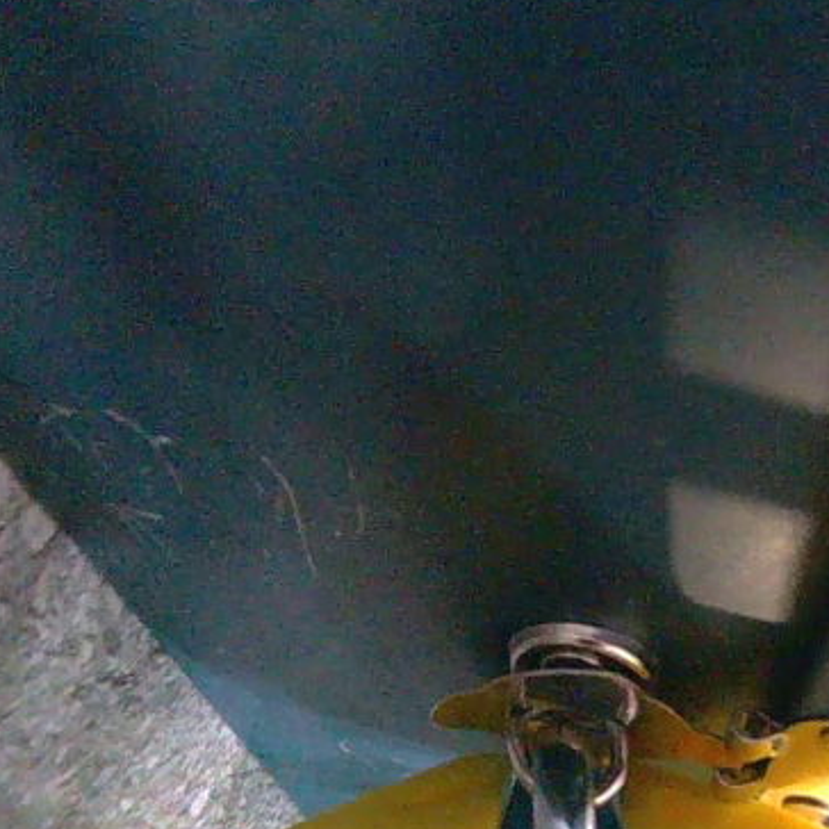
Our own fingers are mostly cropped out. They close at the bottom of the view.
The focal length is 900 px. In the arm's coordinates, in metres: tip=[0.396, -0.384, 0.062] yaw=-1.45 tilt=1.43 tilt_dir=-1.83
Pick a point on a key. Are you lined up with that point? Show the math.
Key: at (595, 720)
Where the gripper would land if lowered vertically: (187, 756)
Gap right in the picture: about -0.005 m (as if seen from straight overhead; perspective puts the point's pixel right of the landing spot)
Gap up in the picture: about 0.029 m
Picture right, in the arm's axes = (cos(yaw), sin(yaw)) = (cos(-1.45), sin(-1.45)) = (0.121, -0.993)
Picture up, in the arm's axes = (-sin(yaw), cos(yaw)) = (0.993, 0.121)
Move = gap right * picture right + gap up * picture up = -0.005 * (0.121, -0.993) + 0.029 * (0.993, 0.121) = (0.028, 0.008) m
New position = tip + move = (0.396, -0.384) + (0.028, 0.008) = (0.424, -0.376) m
Distance to move = sqrt(0.028^2 + 0.008^2) = 0.029 m
Lined up (within 0.02 m)? 0.029 >= 0.02, so no
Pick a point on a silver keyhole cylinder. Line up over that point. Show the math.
Silver keyhole cylinder: at (577, 654)
Where the gripper would land if lowered vertically: (187, 756)
Gap right in the picture: about 0.000 m
Gap up in the picture: about 0.032 m
Picture right, in the arm's axes = (cos(yaw), sin(yaw)) = (cos(-1.45), sin(-1.45)) = (0.121, -0.993)
Picture up, in the arm's axes = (-sin(yaw), cos(yaw)) = (0.993, 0.121)
Move = gap right * picture right + gap up * picture up = 0.000 * (0.121, -0.993) + 0.032 * (0.993, 0.121) = (0.032, 0.004) m
New position = tip + move = (0.396, -0.384) + (0.032, 0.004) = (0.428, -0.380) m
Distance to move = sqrt(0.032^2 + 0.004^2) = 0.032 m
Already lined up (within 0.02 m)? 0.032 >= 0.02, so no
